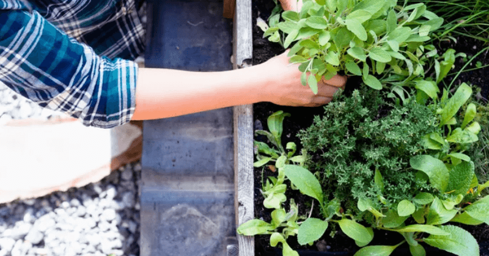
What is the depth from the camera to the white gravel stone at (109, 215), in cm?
144.4
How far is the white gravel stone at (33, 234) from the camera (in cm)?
141.1
